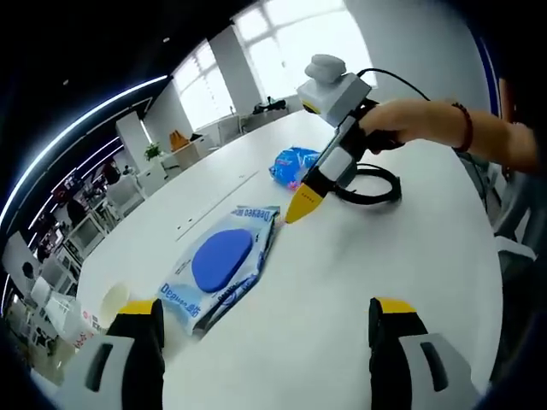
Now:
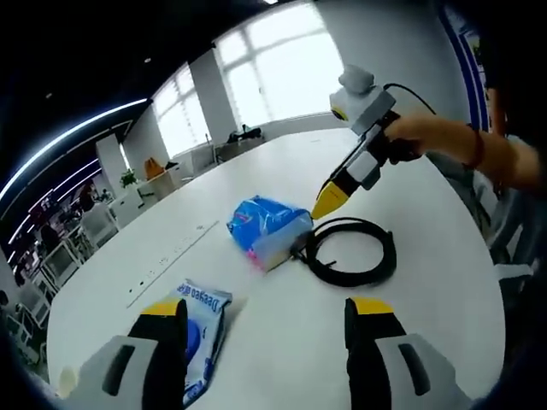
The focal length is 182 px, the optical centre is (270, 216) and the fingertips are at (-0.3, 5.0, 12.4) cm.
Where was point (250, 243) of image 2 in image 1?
[291, 177]
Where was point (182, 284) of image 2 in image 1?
[235, 209]
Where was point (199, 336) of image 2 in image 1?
[252, 242]
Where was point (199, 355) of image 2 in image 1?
[252, 256]
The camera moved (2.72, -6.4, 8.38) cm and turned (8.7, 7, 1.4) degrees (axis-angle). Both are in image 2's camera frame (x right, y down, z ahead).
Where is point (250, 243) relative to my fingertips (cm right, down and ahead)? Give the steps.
In image 1: (291, 177)
Lens distortion: small
Without the rotation = (291, 177) rotated by (-8.7, -7, -1.4) degrees = (268, 205)
Parallax in y = 205 - 243 = -38 px
Pixels from centre = 205 - 216 = -11 px
Depth = (focal length * move down - pixels from centre * move ahead) / parallax = (182 * (-6.4) - (-11) * 8.38) / (-38) = (-1164.8 - (-92.18)) / (-38) = -1072.62 / (-38) = 28.2 cm
Right of the camera = (x - centre x) * depth / focal length = (250 - 270) * 28.2 / 182 = -3.1 cm
Down from the camera = (y - centre y) * depth / focal length = (243 - 216) * 28.2 / 182 = 4.2 cm
From the fingertips = (right, down, depth) - fingertips = (-3.1, 4.2, 28.2) - (-0.3, 5.0, 12.4) = (-2.8, -0.8, 15.8) cm
Would the fingertips close on that exact spot? no
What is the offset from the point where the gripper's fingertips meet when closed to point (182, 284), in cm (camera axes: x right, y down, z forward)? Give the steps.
In image 1: (235, 209)
Lens distortion: too large to triangulate
Depth ≈ 24.4 cm
Right of the camera ≈ -13.7 cm
Down from the camera ≈ 10.5 cm
From the fingertips = (right, down, depth) - fingertips = (-13.7, 10.5, 24.4) - (-0.3, 5.0, 12.4) = (-13.4, 5.5, 12.0) cm
Would the fingertips close on that exact spot? no
